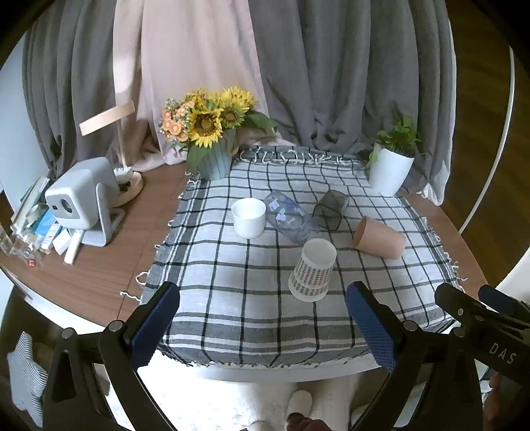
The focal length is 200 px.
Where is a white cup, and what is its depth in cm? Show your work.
Pixel: (248, 217)
Endpoints: (248, 198), (248, 239)
Span in pixels = 239 - 198 = 41 px
True span: about 8.5 cm
Depth = focal length * true span / span in pixels = 200 * 8.5 / 41 = 41.5 cm
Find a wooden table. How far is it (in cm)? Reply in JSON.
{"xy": [99, 265], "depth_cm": 35.4}
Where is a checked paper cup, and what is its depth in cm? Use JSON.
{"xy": [313, 271], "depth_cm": 28.0}
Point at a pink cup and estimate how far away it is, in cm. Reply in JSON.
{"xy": [379, 237], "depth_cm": 35.8}
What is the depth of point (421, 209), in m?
0.541
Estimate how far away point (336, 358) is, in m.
0.275
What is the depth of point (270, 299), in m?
0.326
